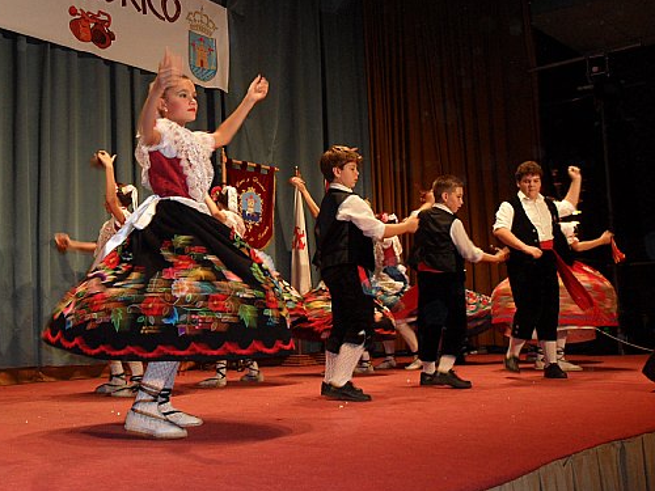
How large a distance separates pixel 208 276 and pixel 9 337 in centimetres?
371

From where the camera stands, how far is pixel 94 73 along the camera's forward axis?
6.70 m

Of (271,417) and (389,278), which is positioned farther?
(389,278)

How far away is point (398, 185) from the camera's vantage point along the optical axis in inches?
373

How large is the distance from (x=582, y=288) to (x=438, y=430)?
3.10 m

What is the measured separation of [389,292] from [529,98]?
4329mm

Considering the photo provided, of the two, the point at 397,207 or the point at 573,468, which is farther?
the point at 397,207

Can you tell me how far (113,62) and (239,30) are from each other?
5.44 ft

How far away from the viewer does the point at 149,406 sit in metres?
2.87

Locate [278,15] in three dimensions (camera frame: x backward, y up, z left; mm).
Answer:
(-8517, 2391, 510)

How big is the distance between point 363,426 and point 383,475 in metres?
0.99

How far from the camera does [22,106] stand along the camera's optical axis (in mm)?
6148

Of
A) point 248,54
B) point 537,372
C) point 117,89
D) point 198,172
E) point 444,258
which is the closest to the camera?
point 198,172

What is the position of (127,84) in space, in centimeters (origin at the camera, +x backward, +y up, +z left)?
(-693, 137, 170)

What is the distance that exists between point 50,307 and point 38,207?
770 mm

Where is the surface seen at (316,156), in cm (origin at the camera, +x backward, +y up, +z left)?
(-877, 95, 12)

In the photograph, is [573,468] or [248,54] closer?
[573,468]

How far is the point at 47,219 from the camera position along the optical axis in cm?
621

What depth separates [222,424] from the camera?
3.13 meters

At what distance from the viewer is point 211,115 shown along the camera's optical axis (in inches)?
307

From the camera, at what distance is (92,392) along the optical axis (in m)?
4.88

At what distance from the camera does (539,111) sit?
10.2 m

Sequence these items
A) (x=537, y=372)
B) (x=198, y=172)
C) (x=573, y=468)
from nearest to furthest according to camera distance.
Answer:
(x=573, y=468)
(x=198, y=172)
(x=537, y=372)
